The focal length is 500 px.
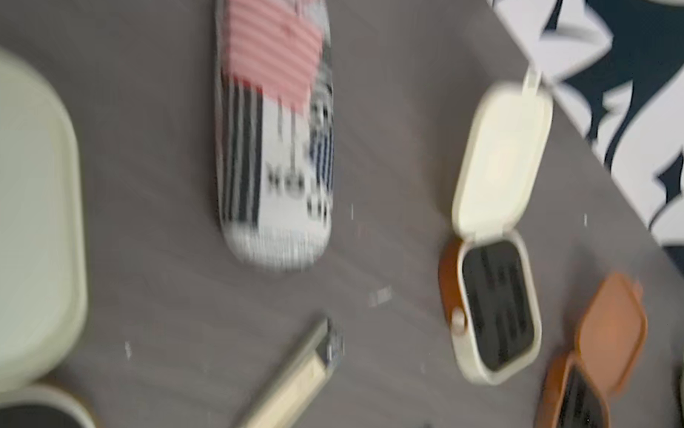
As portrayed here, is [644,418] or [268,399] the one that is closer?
[268,399]

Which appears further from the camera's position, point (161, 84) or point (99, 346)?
point (161, 84)

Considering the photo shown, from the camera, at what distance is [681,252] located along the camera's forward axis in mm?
790

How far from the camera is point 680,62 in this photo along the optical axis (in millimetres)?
550

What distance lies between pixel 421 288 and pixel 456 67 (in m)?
0.199

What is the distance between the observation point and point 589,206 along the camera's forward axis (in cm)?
59.4

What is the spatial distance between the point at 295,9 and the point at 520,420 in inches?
13.79

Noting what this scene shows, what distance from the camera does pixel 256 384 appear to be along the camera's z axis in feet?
0.853

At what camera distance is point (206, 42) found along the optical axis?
11.35 inches

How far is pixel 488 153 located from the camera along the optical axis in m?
0.360

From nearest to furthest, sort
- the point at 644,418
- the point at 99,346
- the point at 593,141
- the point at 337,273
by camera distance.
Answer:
the point at 99,346 < the point at 337,273 < the point at 644,418 < the point at 593,141

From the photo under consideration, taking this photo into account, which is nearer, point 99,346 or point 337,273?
point 99,346

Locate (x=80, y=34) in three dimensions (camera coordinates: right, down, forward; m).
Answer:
(-0.116, -0.073, 0.246)

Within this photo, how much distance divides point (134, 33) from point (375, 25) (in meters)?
0.185

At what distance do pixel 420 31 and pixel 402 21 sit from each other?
0.83 inches

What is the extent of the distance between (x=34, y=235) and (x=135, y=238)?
5.0 cm

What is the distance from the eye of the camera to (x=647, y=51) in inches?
21.73

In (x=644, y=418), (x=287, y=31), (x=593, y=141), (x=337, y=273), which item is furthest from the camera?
(x=593, y=141)

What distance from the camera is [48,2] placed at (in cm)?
24.2

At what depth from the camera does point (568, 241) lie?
538 mm

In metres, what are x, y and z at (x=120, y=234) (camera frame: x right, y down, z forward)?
(-0.098, 0.010, 0.236)

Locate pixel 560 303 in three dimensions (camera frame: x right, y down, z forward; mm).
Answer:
(232, 90, 498)

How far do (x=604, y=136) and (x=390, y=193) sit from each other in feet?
1.463
